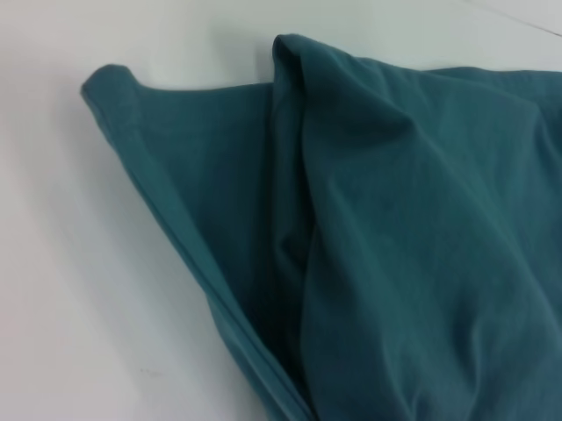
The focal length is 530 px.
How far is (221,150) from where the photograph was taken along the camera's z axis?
0.233 metres

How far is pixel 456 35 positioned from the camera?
36.1 cm

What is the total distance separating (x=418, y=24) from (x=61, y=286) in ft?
0.890

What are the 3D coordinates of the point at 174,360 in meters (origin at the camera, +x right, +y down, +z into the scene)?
(-0.036, 0.053, 0.194)

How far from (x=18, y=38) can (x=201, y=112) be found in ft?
0.243

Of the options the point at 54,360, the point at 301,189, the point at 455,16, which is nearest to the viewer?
the point at 54,360

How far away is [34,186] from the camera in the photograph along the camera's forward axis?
7.44 inches

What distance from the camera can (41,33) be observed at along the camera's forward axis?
209 millimetres

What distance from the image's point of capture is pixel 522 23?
41.3 cm

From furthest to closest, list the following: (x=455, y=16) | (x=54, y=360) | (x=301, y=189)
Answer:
(x=455, y=16) → (x=301, y=189) → (x=54, y=360)

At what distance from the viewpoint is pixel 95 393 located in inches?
6.96

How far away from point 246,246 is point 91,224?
0.209 feet

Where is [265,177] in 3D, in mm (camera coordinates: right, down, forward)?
(-4, -16, 238)

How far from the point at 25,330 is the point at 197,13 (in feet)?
0.524

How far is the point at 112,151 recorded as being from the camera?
0.680 ft

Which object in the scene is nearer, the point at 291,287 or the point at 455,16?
the point at 291,287

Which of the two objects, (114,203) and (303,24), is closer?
(114,203)

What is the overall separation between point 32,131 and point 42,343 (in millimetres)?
76

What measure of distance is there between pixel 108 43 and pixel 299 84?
0.279 ft

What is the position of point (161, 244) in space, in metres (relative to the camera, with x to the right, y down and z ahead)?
(-0.044, 0.012, 0.205)

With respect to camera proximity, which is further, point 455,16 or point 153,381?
point 455,16

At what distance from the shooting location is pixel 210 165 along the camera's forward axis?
229 millimetres

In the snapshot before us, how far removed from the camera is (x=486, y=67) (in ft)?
1.208
